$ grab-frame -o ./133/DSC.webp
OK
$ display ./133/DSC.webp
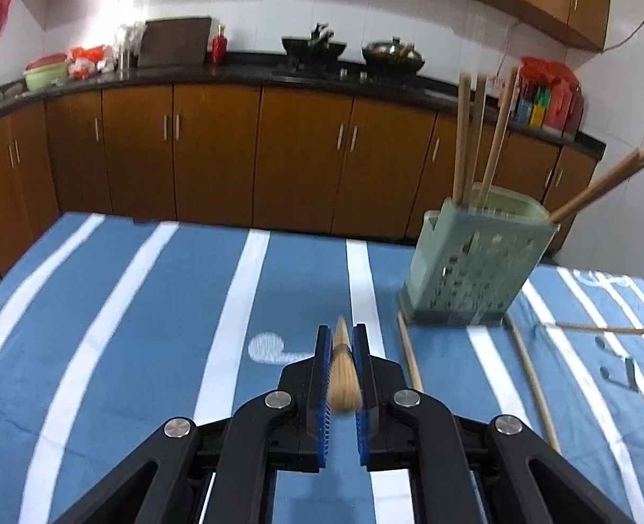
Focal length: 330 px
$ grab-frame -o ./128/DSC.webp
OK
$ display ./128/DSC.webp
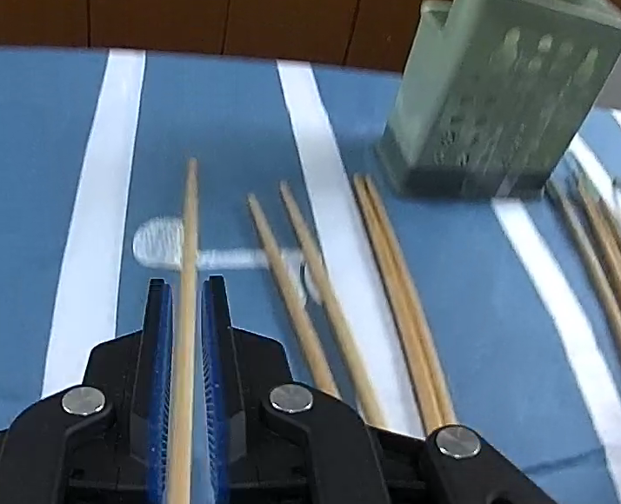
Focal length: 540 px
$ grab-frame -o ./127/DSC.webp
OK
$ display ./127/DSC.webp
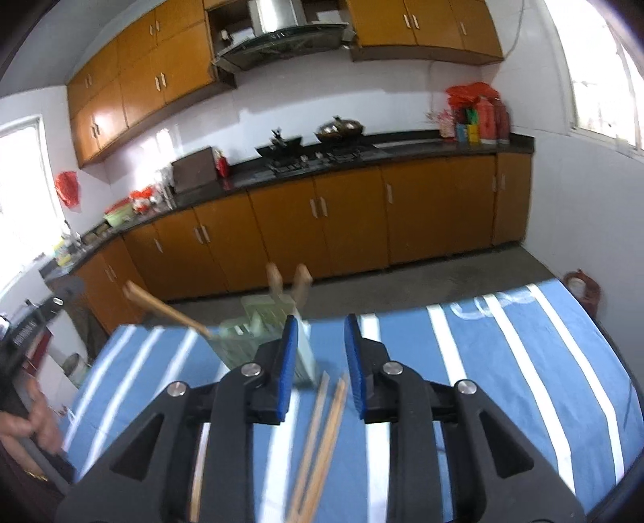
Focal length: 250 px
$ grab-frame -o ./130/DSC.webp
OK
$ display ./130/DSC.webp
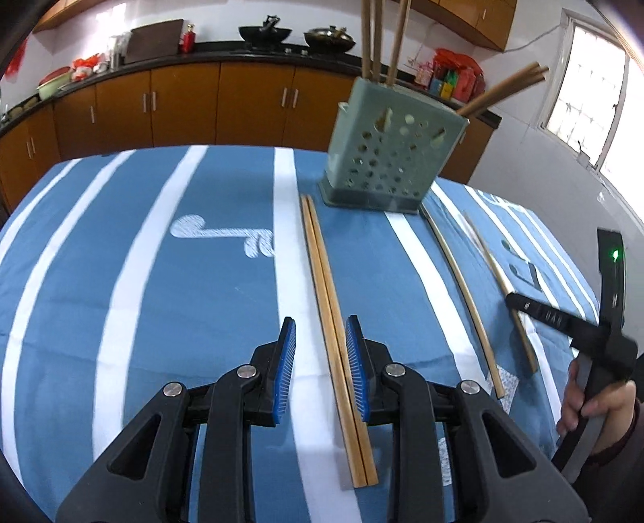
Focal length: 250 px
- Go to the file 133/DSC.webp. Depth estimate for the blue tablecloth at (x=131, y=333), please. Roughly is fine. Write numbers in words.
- two hundred sixty-five millimetres
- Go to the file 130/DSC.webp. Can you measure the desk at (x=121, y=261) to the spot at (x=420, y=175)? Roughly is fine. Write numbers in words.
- three hundred twelve millimetres
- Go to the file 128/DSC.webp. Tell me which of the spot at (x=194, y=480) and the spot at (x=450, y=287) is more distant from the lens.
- the spot at (x=450, y=287)
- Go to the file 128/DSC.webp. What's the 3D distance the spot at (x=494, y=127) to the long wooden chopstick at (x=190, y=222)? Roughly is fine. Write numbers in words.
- one hundred eighty-five millimetres
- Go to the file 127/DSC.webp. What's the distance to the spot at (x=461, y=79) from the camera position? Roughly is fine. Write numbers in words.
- one thousand three hundred thirty millimetres
